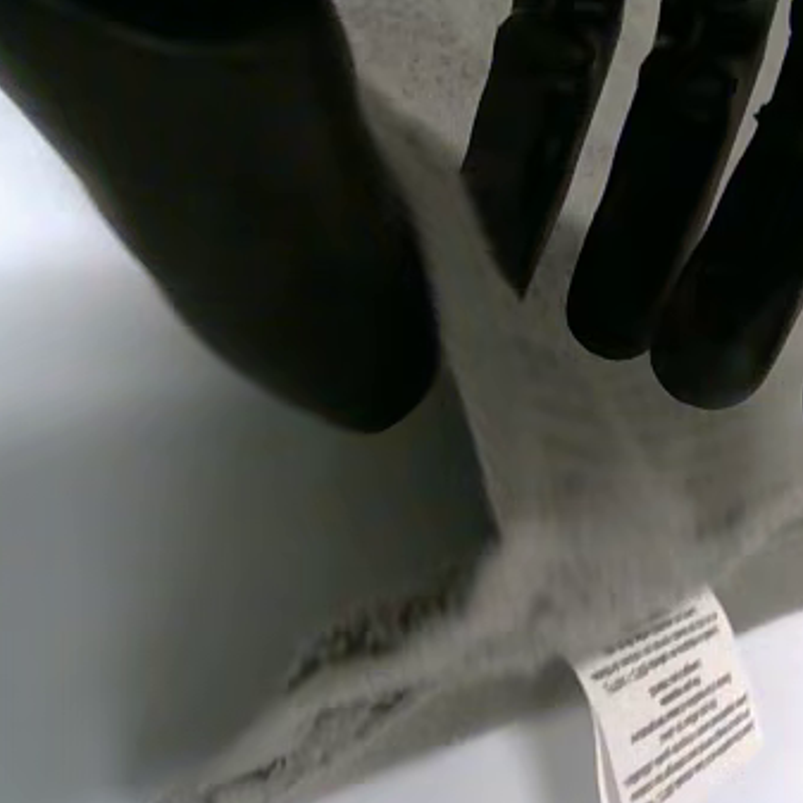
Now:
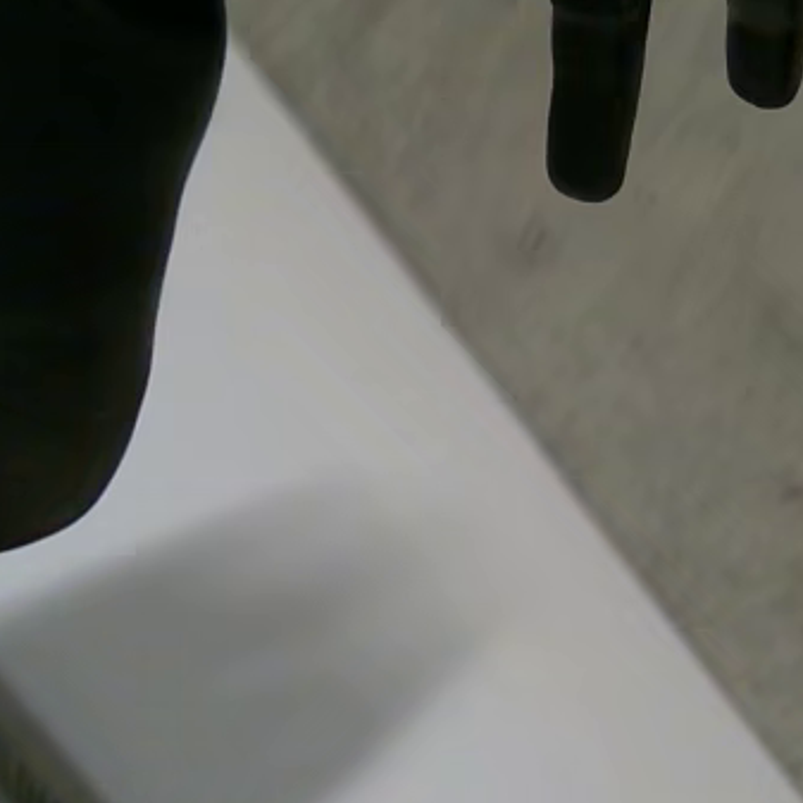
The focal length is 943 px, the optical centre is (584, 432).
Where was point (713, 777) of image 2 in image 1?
out of view
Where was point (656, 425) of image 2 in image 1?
out of view
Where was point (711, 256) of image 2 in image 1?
out of view
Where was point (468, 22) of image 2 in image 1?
out of view
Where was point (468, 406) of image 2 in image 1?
out of view
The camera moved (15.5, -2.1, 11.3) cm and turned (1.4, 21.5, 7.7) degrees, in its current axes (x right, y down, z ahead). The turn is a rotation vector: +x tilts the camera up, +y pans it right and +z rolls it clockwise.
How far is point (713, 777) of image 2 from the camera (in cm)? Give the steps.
Same point in image 1: out of view, so can't triangulate
Depth by eye ≈ 48.6 cm
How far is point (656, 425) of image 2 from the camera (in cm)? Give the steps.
Same point in image 1: out of view, so can't triangulate
Depth by eye ≈ 53.7 cm
